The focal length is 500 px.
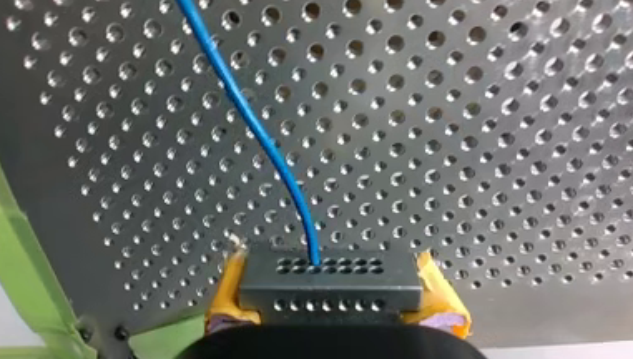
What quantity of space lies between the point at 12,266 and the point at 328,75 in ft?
0.85

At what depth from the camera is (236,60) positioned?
0.875 ft

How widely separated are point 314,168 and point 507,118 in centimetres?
11.1

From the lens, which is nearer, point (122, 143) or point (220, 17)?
point (220, 17)

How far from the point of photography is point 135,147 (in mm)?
294

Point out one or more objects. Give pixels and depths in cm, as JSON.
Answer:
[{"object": "black connector", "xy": [331, 278], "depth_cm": 11.6}]

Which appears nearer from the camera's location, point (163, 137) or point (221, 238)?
point (163, 137)

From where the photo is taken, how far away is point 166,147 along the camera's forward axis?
0.29 metres

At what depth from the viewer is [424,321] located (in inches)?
4.47

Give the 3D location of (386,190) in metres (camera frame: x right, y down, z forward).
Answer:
(0.042, 0.007, 0.304)

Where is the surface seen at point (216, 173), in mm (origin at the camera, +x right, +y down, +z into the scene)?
(-60, -3, 301)

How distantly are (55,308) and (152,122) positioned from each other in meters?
0.18

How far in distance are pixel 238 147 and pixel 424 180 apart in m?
0.11

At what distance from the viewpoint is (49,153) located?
0.30m

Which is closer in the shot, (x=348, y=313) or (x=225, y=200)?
(x=348, y=313)

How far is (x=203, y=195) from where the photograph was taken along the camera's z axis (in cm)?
31.4

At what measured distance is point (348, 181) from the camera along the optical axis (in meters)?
0.30

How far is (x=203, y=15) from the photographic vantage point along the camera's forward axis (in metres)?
0.25
